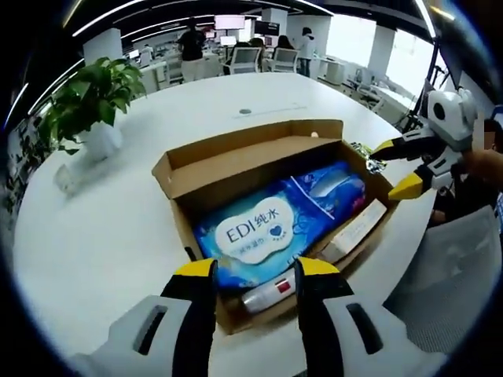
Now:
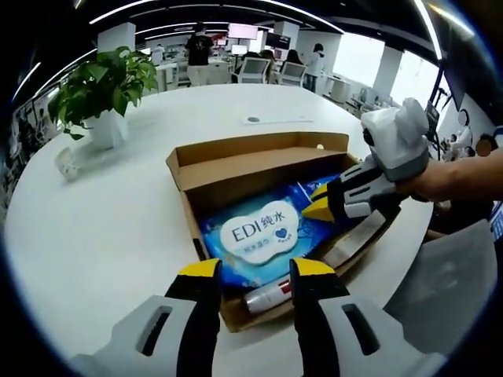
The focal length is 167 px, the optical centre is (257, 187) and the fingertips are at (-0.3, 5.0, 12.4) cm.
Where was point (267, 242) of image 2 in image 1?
[262, 241]
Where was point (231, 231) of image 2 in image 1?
[225, 232]
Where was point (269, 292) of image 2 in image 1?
[266, 292]
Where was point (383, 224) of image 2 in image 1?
[384, 214]
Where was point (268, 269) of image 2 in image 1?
[264, 268]
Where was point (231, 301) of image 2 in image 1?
[229, 303]
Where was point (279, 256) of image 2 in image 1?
[274, 254]
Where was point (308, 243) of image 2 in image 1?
[304, 240]
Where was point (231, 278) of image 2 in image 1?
[228, 279]
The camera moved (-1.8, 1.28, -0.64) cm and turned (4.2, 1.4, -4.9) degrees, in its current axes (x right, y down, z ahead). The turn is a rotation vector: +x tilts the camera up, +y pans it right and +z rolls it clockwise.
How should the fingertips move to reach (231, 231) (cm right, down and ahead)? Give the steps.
In image 1: (225, 232)
Lens distortion: small
Without the rotation = (225, 232) rotated by (-4.2, -1.4, 4.9) degrees = (216, 242)
Shift in x = 216 - 231 = -15 px
Pixels from centre = 216 - 257 = -41 px
Depth = (focal length × move right - pixels from centre × move ahead) / shift = (167 × (-1.8) - (-41) × (-0.64)) / (-15) = (-300.6 - 26.24) / (-15) = -326.84 / (-15) = 21.8 cm
Right of the camera ≈ -3.5 cm
Down from the camera ≈ 6.0 cm
Offset = (right, down, depth) - fingertips = (-3.5, 6.0, 21.8) - (-0.3, 5.0, 12.4) = (-3.2, 1.0, 9.4) cm
Would closing now pinch that exact spot? no
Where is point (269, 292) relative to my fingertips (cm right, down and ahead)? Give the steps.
In image 1: (266, 292)
Lens distortion: large, but it mostly cancels out here
Without the rotation = (266, 292) rotated by (-4.2, -1.4, 4.9) degrees = (252, 310)
Shift in y = 310 - 292 = 18 px
Pixels from centre = 310 - 187 = 123 px
Depth = (focal length × move down - pixels from centre × move ahead) / shift = (167 × 1.28 - 123 × (-0.64)) / 18 = (213.76 - (-78.72)) / 18 = 292.48 / 18 = 16.2 cm
Right of the camera ≈ 1.4 cm
Down from the camera ≈ 12.0 cm
Offset = (right, down, depth) - fingertips = (1.4, 12.0, 16.2) - (-0.3, 5.0, 12.4) = (1.7, 7.0, 3.8) cm
Would closing now pinch that exact spot? no
